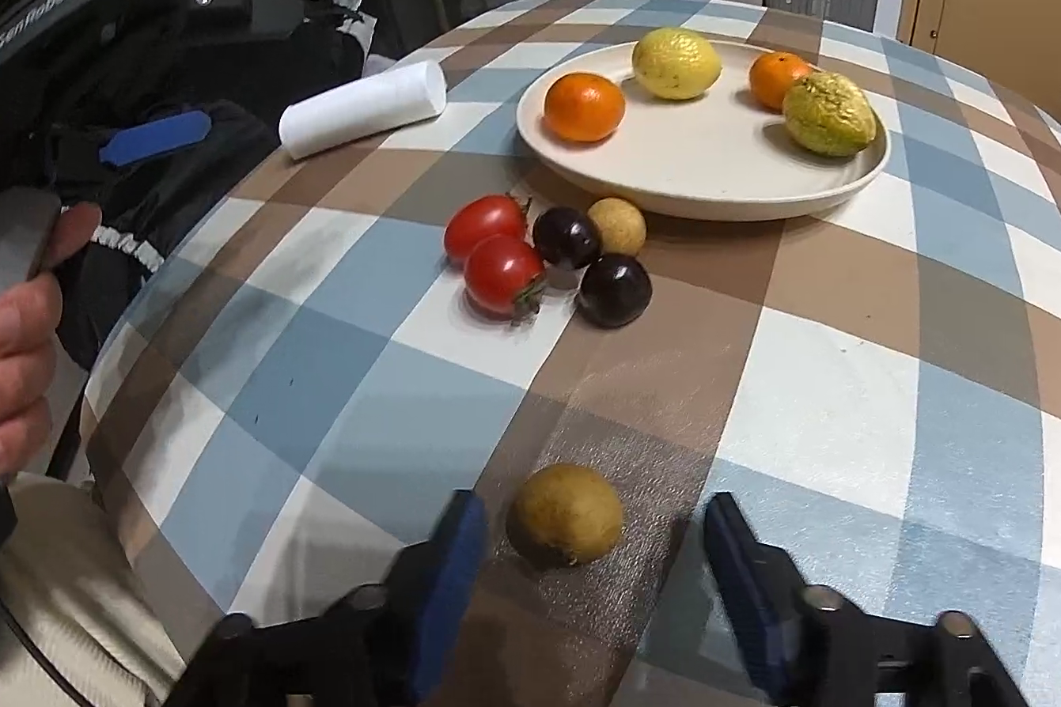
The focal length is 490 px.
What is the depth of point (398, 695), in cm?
6.1
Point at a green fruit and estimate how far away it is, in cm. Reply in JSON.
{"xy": [830, 119], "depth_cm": 18.9}
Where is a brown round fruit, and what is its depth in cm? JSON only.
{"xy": [566, 508], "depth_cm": 11.9}
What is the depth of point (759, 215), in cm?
17.6
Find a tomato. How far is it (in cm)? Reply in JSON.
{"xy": [505, 279], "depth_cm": 16.4}
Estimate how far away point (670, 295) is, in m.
0.182
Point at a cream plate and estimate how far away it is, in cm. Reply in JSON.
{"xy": [711, 157], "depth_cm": 22.4}
